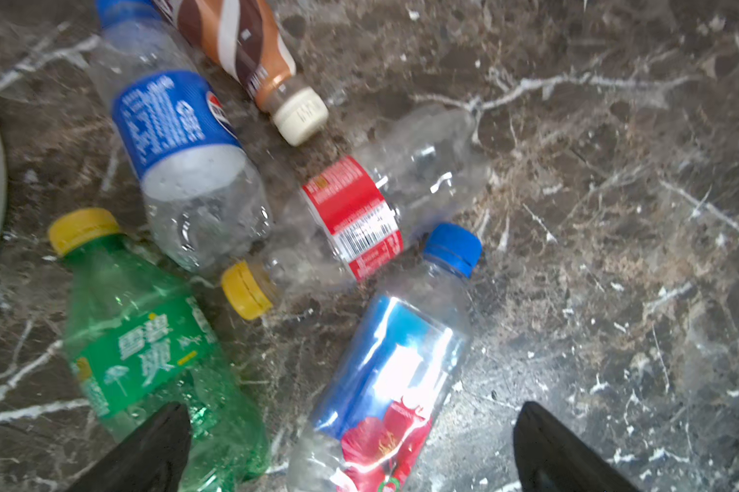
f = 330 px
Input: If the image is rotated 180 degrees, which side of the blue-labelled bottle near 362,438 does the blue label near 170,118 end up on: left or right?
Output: right
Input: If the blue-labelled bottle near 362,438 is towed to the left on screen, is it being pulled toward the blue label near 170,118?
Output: yes
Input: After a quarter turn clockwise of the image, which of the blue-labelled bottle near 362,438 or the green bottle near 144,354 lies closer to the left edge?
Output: the blue-labelled bottle
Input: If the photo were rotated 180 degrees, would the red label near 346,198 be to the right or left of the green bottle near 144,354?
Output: left
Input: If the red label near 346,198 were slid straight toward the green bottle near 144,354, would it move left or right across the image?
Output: left
